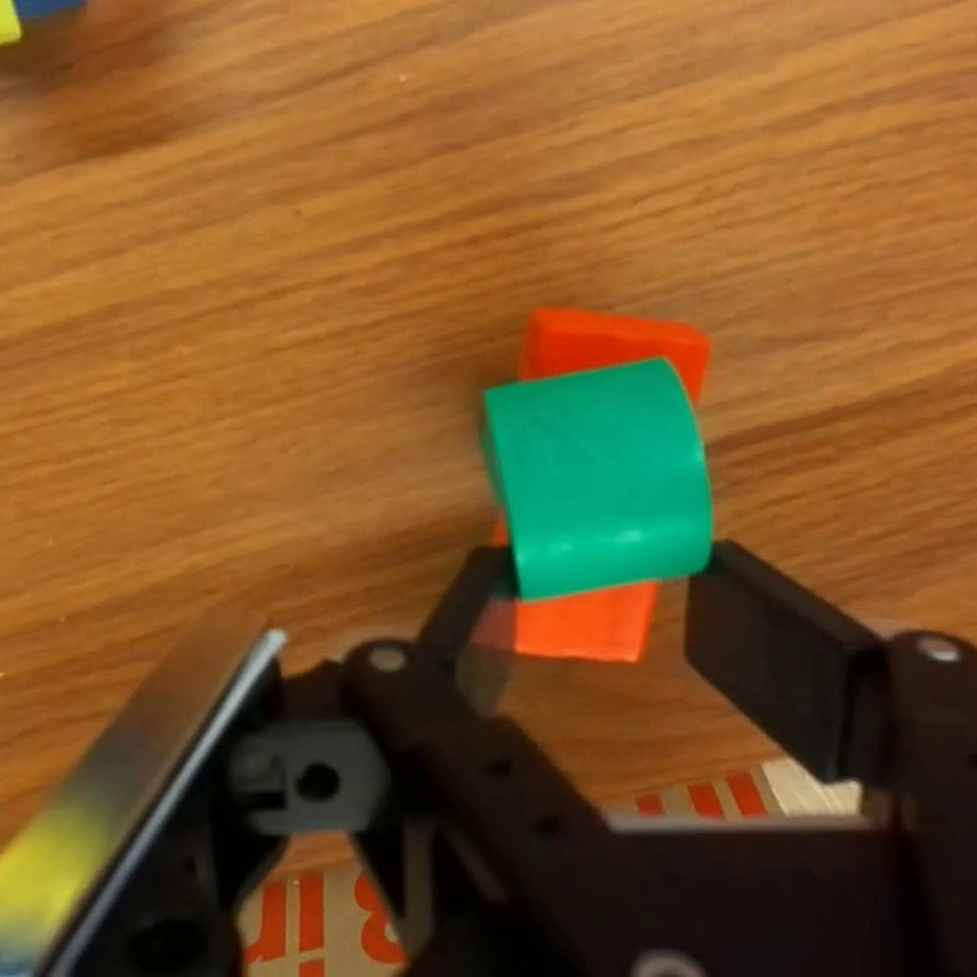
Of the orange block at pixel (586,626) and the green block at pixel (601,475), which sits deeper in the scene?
I'd go with the orange block.
